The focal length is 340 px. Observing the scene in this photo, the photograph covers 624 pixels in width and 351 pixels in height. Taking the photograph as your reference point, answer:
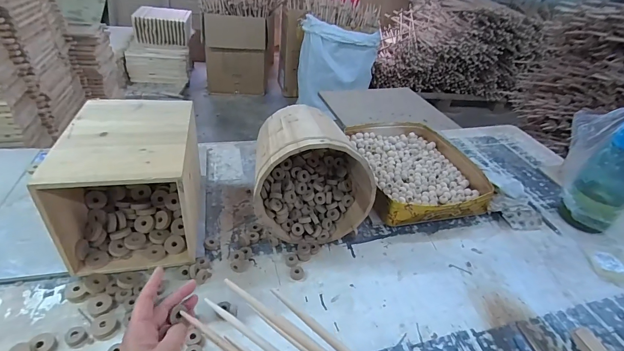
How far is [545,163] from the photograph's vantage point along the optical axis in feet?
3.177

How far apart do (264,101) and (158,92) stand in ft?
2.316

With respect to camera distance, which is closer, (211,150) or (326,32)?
(211,150)

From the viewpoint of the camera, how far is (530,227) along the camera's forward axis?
2.495 ft

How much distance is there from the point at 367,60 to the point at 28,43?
1.706 meters

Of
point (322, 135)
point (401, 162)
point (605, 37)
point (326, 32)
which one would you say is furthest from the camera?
point (326, 32)

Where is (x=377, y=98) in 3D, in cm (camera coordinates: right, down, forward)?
(32.6, -38.4, 167.6)

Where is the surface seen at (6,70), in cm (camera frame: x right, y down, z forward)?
(-81.7, -28.1, 89.7)

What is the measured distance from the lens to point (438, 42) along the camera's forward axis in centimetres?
238.9

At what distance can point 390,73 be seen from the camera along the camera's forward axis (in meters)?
2.469

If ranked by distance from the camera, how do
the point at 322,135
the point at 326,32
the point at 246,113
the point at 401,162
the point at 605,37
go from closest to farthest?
the point at 322,135 < the point at 401,162 < the point at 605,37 < the point at 326,32 < the point at 246,113

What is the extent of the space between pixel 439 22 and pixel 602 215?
2165mm

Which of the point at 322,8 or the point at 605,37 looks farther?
the point at 322,8

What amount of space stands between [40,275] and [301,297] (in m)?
0.445

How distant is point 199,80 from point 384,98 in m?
1.526

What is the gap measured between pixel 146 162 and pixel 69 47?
1.157 meters

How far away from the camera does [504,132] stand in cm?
112.5

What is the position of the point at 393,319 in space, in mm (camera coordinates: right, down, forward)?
(138, 242, 563)

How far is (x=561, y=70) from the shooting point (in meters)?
1.431

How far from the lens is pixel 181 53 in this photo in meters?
2.328

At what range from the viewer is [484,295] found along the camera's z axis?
61.4cm

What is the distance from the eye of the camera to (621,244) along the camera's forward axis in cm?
73.6

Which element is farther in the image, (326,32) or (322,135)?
(326,32)
